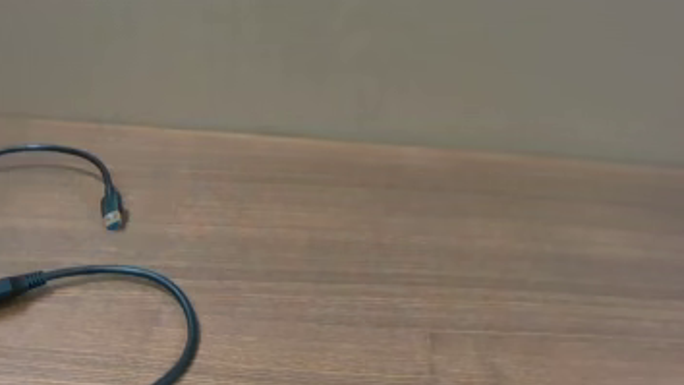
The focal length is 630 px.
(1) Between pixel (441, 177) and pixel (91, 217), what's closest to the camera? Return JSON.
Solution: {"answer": "pixel (91, 217)"}
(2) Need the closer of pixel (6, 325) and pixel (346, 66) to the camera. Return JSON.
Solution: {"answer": "pixel (6, 325)"}
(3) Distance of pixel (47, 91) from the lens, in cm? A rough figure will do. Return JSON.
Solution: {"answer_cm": 60}
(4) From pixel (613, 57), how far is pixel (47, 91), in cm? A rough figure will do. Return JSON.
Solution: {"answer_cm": 54}
